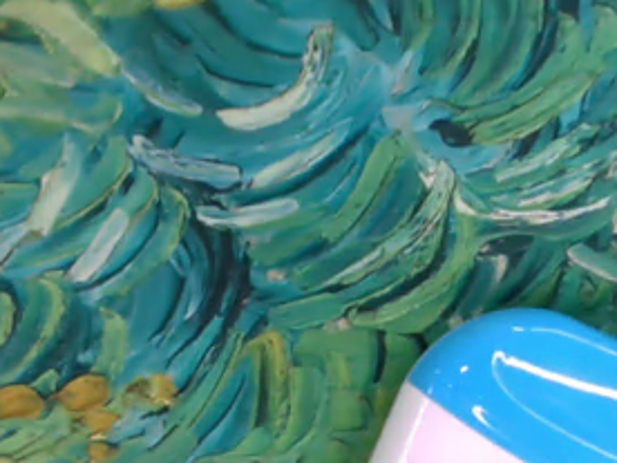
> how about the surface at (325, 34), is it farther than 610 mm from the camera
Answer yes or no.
no
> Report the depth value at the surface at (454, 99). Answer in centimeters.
Approximately 35.5 cm.
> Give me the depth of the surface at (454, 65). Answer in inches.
That's 13.9 in.
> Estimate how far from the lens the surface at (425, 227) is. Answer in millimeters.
Its depth is about 354 mm.
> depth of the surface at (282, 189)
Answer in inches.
Depth: 13.7 in.
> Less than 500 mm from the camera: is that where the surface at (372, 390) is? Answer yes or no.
yes
